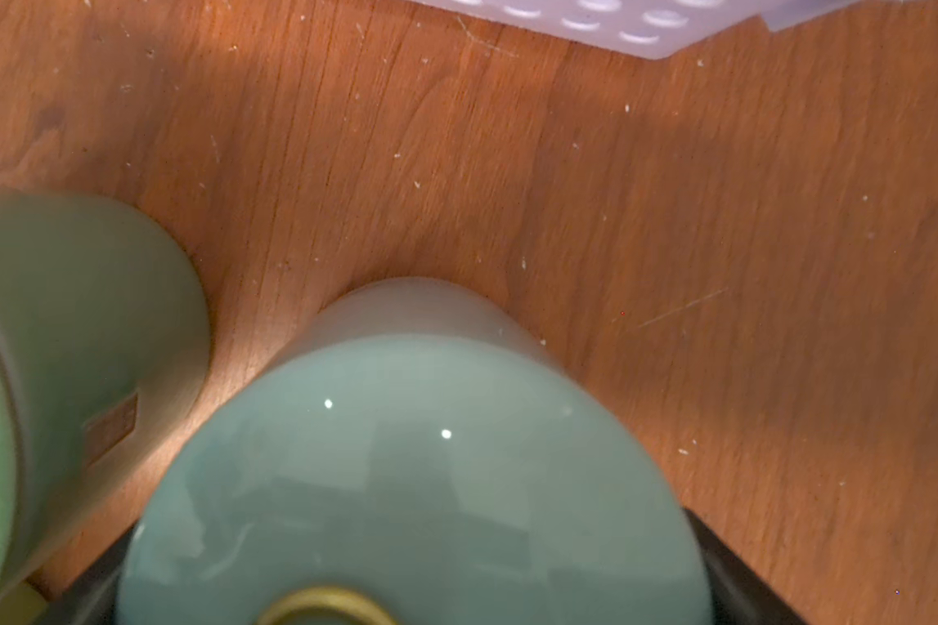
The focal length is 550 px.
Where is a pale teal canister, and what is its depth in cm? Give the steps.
Location: (411, 484)
Edges: (149, 505), (679, 505)
Size in the image = 679 - 149 = 530 px
True size ~ 6.7 cm
Depth = focal length * true size / size in the image = 550 * 6.7 / 530 = 7.0 cm
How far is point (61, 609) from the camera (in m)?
0.072
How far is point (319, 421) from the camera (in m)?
0.068
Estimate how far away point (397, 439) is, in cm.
6.8
